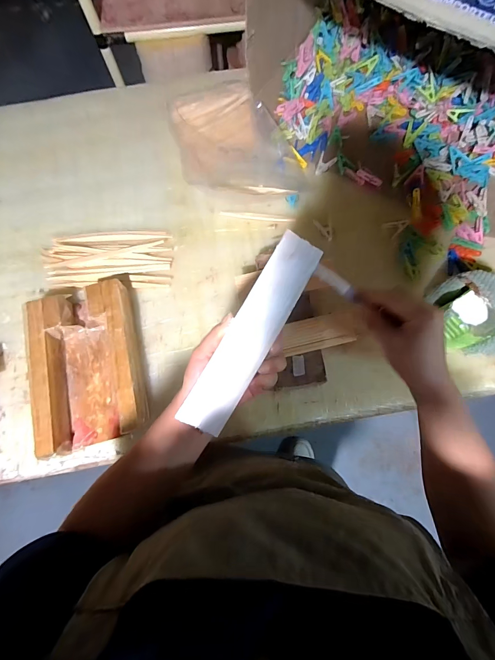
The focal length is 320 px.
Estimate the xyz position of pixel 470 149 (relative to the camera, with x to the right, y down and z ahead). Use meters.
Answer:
(0.470, -0.379, 0.670)

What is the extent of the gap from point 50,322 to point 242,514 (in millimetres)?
488

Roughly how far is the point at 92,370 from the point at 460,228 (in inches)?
30.05

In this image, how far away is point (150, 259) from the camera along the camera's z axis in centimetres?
64.5

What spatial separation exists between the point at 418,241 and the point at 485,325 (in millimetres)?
204

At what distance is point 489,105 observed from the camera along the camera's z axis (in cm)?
70.7

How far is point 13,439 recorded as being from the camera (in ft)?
1.867

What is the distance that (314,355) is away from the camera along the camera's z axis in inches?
20.43

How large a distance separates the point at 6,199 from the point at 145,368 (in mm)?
490

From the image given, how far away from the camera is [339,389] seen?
1.845 ft

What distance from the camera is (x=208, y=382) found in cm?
34.0

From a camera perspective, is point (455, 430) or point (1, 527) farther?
point (1, 527)

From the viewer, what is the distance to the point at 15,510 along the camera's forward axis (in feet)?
4.846

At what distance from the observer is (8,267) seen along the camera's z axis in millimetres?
653

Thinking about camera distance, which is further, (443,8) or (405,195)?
(405,195)

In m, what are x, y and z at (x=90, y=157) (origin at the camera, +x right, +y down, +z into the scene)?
(-0.367, -0.404, 0.758)

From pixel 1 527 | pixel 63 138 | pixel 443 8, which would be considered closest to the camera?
pixel 443 8

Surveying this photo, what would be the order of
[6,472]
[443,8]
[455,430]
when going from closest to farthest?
1. [455,430]
2. [443,8]
3. [6,472]

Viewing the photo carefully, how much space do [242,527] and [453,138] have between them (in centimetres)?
86.5

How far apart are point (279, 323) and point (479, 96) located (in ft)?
2.551

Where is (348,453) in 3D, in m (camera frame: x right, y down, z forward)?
(0.410, 0.505, 1.280)

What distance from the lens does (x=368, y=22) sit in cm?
69.3

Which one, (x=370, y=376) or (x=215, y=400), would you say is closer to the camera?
(x=215, y=400)
